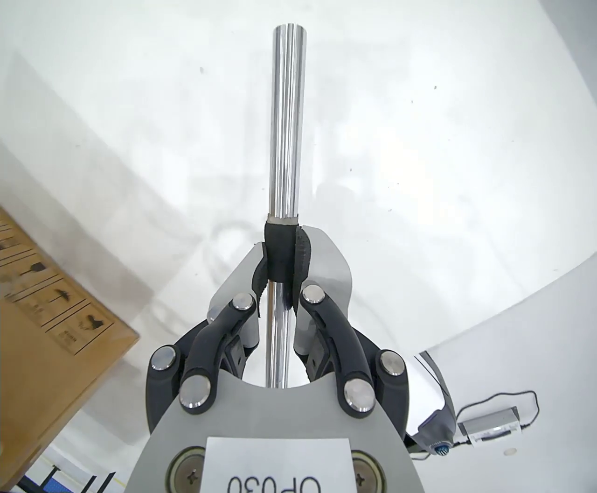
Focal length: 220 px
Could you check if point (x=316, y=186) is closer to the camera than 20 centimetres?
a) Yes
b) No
a
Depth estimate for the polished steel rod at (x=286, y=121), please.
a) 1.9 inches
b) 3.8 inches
b
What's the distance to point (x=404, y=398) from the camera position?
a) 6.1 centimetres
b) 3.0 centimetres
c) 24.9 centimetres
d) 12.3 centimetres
a
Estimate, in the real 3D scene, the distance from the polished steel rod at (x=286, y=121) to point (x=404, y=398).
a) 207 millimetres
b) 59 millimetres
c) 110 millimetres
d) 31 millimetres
c
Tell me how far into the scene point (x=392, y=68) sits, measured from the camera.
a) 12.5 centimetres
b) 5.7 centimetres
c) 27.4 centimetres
a
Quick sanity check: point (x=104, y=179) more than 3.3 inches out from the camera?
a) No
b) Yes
b
